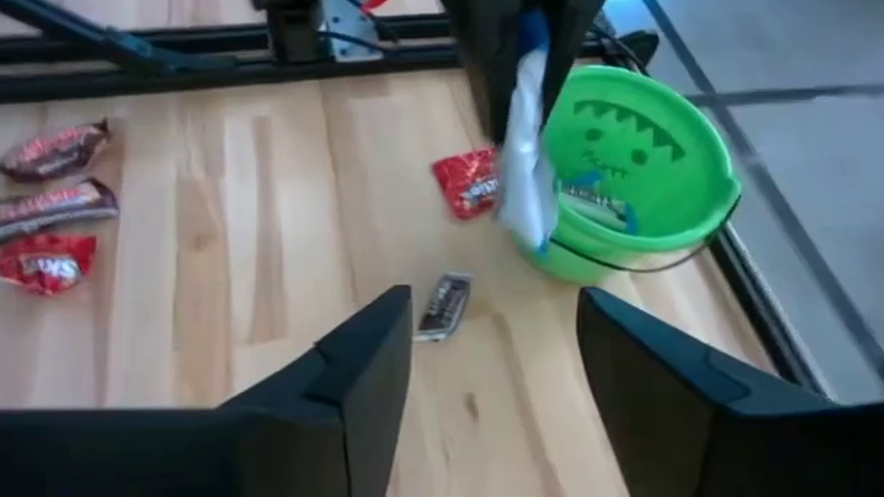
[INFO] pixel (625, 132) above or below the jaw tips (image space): Above.
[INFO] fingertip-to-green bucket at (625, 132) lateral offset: 0.133 m to the right.
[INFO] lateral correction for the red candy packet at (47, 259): Left.
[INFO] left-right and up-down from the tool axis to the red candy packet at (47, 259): 0.322 m to the left, then 0.087 m down.
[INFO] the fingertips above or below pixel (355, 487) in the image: Above.
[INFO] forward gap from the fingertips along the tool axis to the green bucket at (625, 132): 0.330 m.
